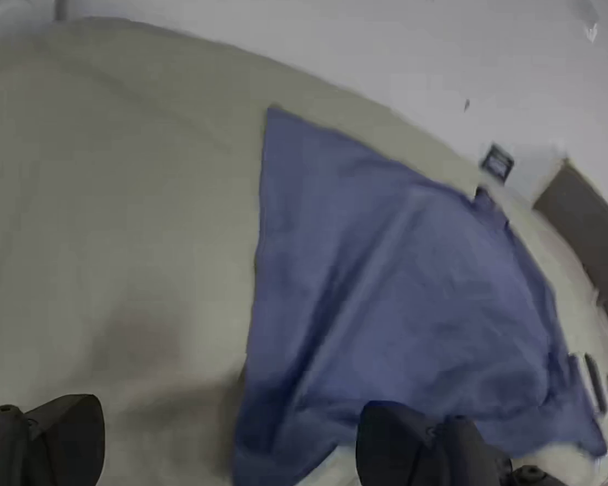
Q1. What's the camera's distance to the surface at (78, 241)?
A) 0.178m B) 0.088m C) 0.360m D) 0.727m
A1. A) 0.178m

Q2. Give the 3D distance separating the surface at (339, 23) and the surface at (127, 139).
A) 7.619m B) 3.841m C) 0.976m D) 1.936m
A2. C) 0.976m

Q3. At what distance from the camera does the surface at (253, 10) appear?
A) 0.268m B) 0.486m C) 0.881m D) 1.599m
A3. C) 0.881m

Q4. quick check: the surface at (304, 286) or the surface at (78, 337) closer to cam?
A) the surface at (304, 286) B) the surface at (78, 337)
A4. B) the surface at (78, 337)

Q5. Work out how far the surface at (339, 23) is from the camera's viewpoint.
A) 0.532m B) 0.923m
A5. B) 0.923m

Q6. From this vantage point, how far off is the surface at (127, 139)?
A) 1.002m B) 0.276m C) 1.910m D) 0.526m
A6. B) 0.276m

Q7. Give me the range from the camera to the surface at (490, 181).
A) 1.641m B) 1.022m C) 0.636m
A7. B) 1.022m

